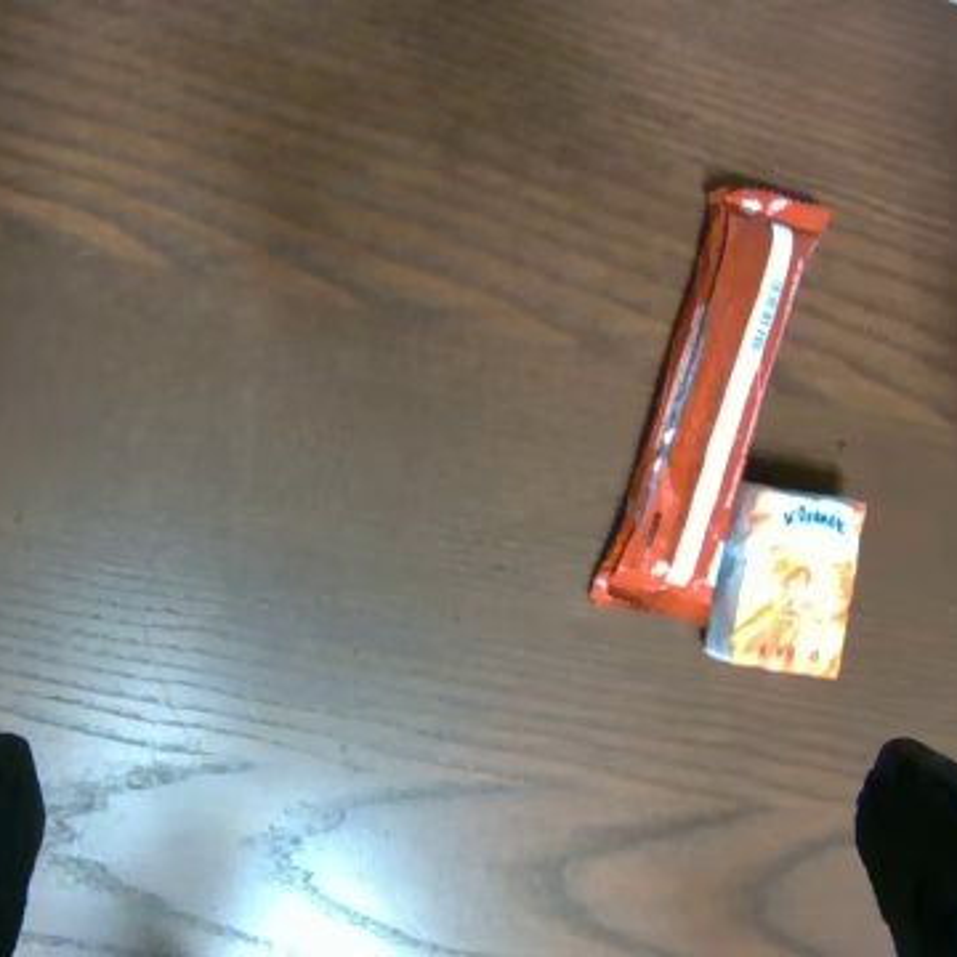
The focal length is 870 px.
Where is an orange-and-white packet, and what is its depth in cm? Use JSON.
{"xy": [655, 575], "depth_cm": 35.0}
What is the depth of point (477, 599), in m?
0.35
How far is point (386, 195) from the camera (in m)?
0.34
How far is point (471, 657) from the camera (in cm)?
35.3
